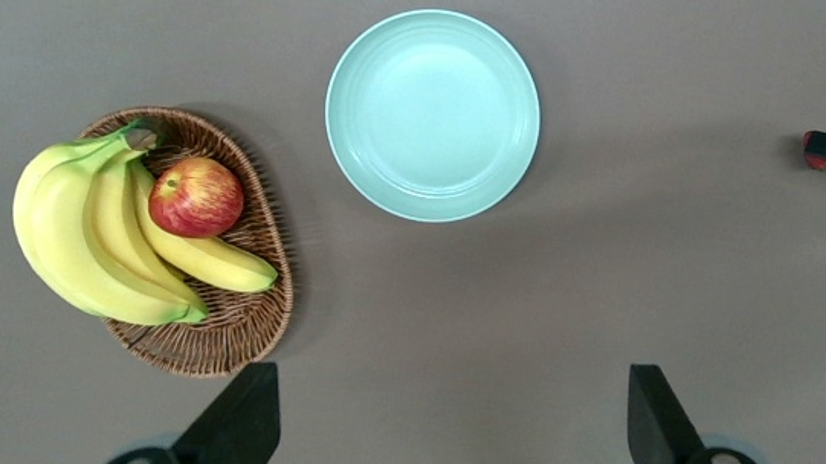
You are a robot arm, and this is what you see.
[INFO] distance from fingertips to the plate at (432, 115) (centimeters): 41.4
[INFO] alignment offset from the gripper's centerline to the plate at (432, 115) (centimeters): left: 4.8; up: 6.3
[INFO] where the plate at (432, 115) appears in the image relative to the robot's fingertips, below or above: above
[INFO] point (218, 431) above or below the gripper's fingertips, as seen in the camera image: below
